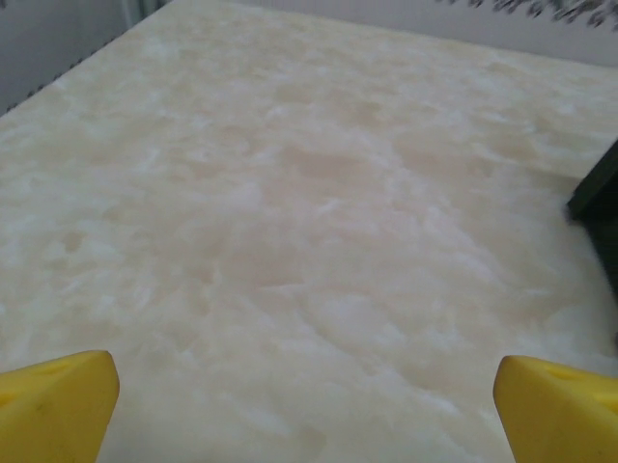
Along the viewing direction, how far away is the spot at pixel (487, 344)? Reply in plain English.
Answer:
17.0 cm from the camera.
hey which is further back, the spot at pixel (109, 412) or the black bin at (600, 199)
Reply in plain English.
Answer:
The black bin at (600, 199), I'd say.
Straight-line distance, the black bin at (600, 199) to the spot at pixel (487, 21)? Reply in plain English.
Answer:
They're about 28.1 cm apart.
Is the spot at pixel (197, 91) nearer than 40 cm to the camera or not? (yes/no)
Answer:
Yes.
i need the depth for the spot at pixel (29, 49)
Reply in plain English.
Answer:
Looks like 31.4 cm.
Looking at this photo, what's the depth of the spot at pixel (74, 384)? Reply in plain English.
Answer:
7.8 cm from the camera.
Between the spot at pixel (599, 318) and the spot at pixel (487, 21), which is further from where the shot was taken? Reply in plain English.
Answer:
That would be the spot at pixel (487, 21).
